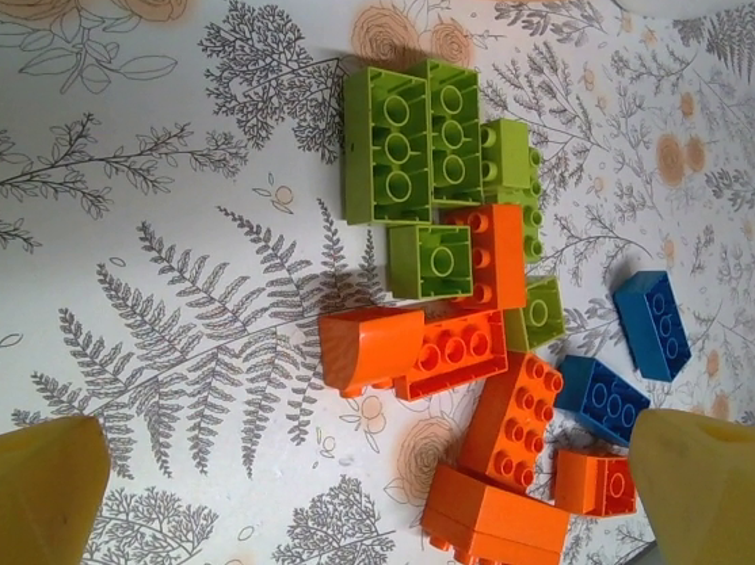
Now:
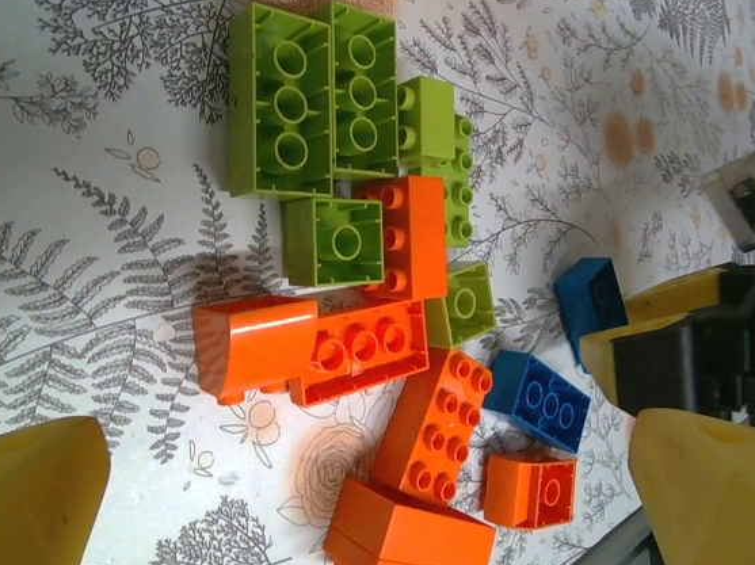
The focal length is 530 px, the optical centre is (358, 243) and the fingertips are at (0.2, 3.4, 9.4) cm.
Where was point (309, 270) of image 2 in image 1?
[413, 285]
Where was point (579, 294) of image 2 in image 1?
[637, 304]
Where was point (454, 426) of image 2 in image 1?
[531, 421]
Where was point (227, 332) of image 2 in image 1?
[347, 337]
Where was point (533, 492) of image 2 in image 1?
[600, 484]
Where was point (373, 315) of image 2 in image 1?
[461, 323]
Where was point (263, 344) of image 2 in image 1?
[383, 346]
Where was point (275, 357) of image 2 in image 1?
[391, 357]
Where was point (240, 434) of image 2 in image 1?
[355, 423]
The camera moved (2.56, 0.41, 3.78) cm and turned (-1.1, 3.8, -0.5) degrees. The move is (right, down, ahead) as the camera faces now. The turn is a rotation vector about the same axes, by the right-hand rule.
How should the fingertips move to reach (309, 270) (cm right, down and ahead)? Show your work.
In image 1: (413, 285)
Lens distortion: small
Without the rotation = (413, 285) rotated by (1.1, -3.8, 0.5) degrees = (377, 275)
Shift in x = 377 - 309 = 68 px
Pixels from centre = 377 - 358 = 19 px
Depth = (focal length * move right - pixels from centre * move ahead) / shift = (530 * 2.56 - 19 * 3.78) / 68 = (1356.8 - 71.82) / 68 = 1284.98 / 68 = 18.9 cm
Right of the camera = (x - centre x) * depth / focal length = (309 - 358) * 18.9 / 530 = -1.7 cm
Down from the camera = (y - centre y) * depth / focal length = (270 - 243) * 18.9 / 530 = 1.0 cm
From the fingertips = (right, down, depth) - fingertips = (-1.7, 1.0, 18.9) - (0.2, 3.4, 9.4) = (-1.9, -2.4, 9.5) cm
Would the fingertips close on that exact spot? no
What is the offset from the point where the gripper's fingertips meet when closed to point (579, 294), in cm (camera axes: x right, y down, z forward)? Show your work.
In image 1: (637, 304)
Lens distortion: small, but the shift is too small to rely on once the turn is undone
Depth ≈ 29.8 cm
Right of the camera = (x - centre x) * depth / focal length = (579 - 358) * 29.8 / 530 = 12.4 cm
Down from the camera = (y - centre y) * depth / focal length = (294 - 243) * 29.8 / 530 = 2.9 cm
From the fingertips = (right, down, depth) - fingertips = (12.4, 2.9, 29.8) - (0.2, 3.4, 9.4) = (12.2, -0.5, 20.4) cm
Would the fingertips close on that exact spot? no
